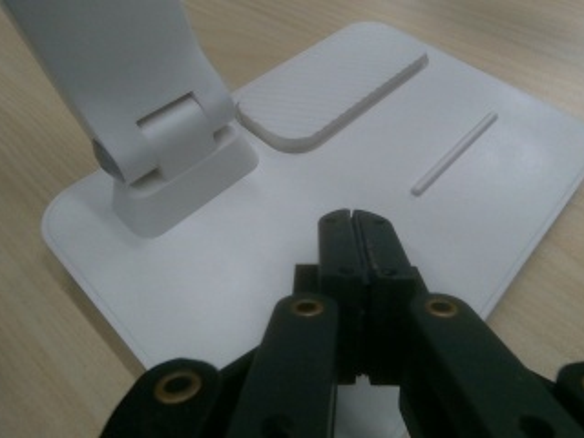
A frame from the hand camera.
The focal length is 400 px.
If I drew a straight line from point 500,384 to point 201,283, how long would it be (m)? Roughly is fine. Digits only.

0.08

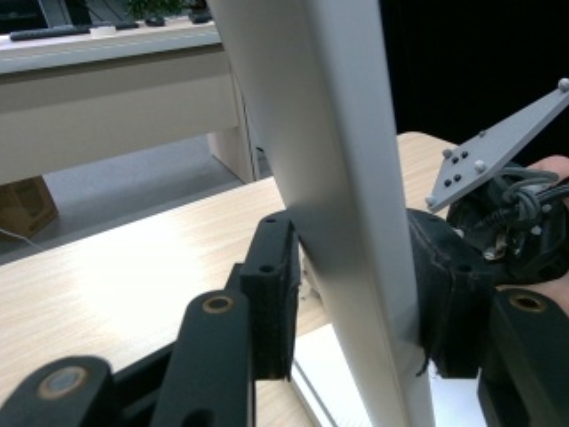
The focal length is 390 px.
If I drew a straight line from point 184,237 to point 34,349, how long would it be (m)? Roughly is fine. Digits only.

0.18

